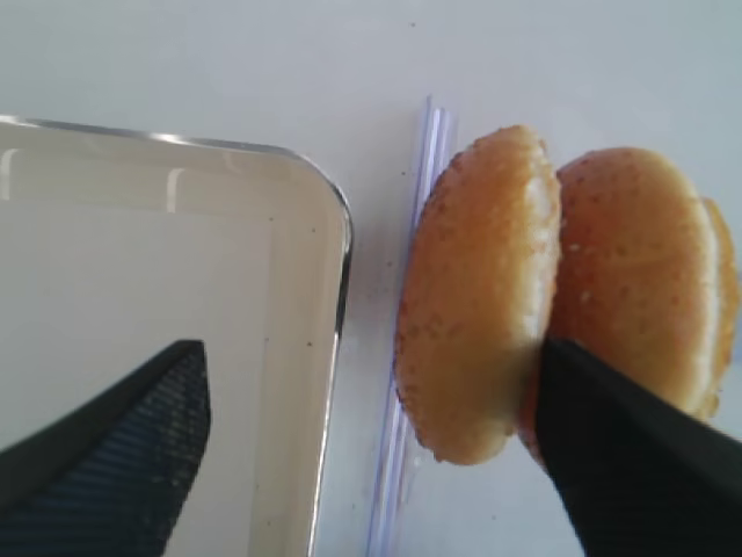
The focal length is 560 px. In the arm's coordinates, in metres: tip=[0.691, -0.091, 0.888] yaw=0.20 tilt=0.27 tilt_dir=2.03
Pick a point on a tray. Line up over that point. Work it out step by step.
Tray: at (332, 347)
Where the gripper would land: (388, 298)
Offset right in the picture ~ -0.021 m
Offset up in the picture ~ -0.018 m
Picture right, in the arm's axes = (cos(yaw), sin(yaw)) = (cos(0.20), sin(0.20)) = (0.980, 0.199)
Picture up, in the arm's axes = (-sin(yaw), cos(yaw)) = (-0.199, 0.980)
Move = offset right * picture right + offset up * picture up = -0.021 * (0.980, 0.199) + (-0.018) * (-0.199, 0.980) = (-0.017, -0.022) m
New position = tip + move = (0.691, -0.091) + (-0.017, -0.022) = (0.674, -0.113) m
Length of the move = sqrt((-0.017)**2 + (-0.022)**2) = 0.028 m
Lined up already (within 0.02 m)? 0.028 >= 0.02, so no
